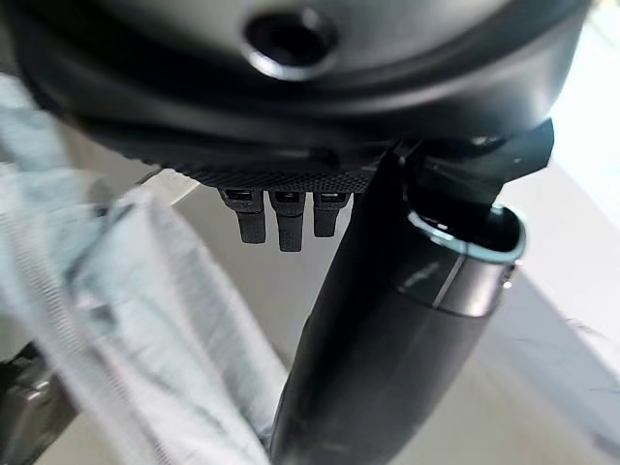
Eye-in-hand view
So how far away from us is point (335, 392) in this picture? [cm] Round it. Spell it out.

eight centimetres

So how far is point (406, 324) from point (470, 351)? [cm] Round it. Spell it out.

two centimetres

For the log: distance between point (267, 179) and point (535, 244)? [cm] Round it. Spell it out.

twenty-six centimetres

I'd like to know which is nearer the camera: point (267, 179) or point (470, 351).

point (470, 351)

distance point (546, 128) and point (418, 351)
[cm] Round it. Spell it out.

five centimetres

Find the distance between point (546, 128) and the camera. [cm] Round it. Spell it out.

six centimetres

